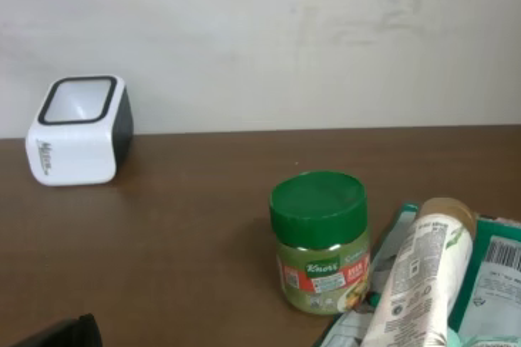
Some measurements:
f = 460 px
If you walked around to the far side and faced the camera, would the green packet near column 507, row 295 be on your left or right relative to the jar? Left.
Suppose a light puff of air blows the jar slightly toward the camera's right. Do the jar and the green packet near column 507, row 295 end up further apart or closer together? Closer together.
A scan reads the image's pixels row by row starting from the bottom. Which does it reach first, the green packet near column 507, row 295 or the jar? The green packet.
